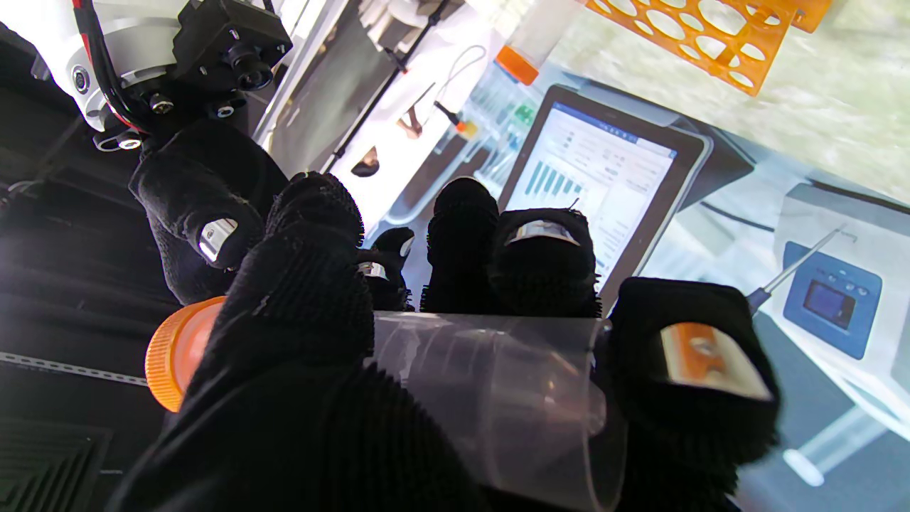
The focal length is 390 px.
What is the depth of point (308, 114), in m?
2.130
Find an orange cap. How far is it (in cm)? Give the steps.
Location: (510, 59)
Edges: (499, 52), (534, 79)
Size in the image = sqrt((534 - 499)^2 + (79 - 52)^2) = 44 px
Actual size ≈ 3.2 cm
Distance = focal length * actual size / size in the image = 390 * 3.2 / 44 = 28.4 cm
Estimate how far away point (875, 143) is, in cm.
28.6
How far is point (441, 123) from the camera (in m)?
1.104
